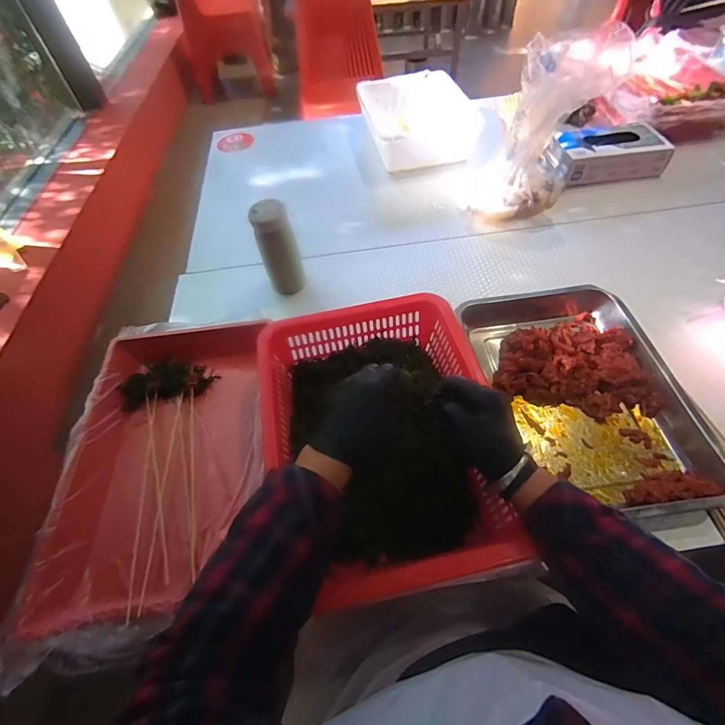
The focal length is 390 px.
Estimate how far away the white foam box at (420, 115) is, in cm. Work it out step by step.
Opposite edges: (370, 132), (480, 113)
True size ≈ 28.3 cm
Apparent size = √((480 − 370)² + (132 − 113)²) = 112 px
Distance from the camera = focal length × true size / apparent size = 390 × 28.3 / 112 = 98.5 cm
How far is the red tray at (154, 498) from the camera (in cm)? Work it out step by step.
Opposite edges: (260, 322), (17, 633)
True size ≈ 53.3 cm
Apparent size = √((260 − 17)² + (633 − 322)²) = 395 px
Distance from the camera = focal length × true size / apparent size = 390 × 53.3 / 395 = 52.6 cm
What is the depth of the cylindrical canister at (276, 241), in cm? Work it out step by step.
Opposite edges: (262, 200), (294, 294)
True size ≈ 17.0 cm
Apparent size = √((294 − 262)² + (294 − 200)²) = 99 px
Distance from the camera = focal length × true size / apparent size = 390 × 17.0 / 99 = 67.0 cm
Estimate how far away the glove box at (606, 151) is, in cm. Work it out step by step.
Opposite edges: (557, 159), (674, 147)
True size ≈ 26.6 cm
Apparent size = √((674 − 557)² + (159 − 147)²) = 118 px
Distance from the camera = focal length × true size / apparent size = 390 × 26.6 / 118 = 87.9 cm
